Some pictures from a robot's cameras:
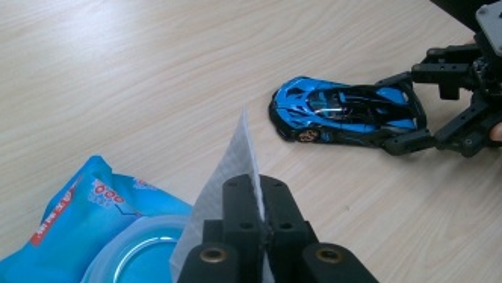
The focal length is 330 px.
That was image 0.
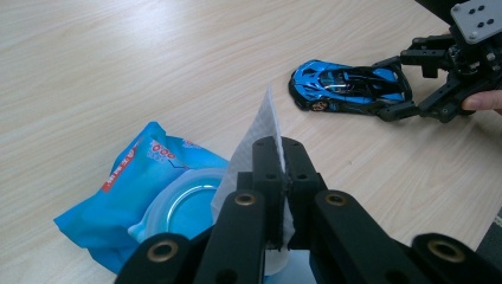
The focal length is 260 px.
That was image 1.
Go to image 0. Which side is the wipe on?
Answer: Left.
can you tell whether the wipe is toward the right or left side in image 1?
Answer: Left.
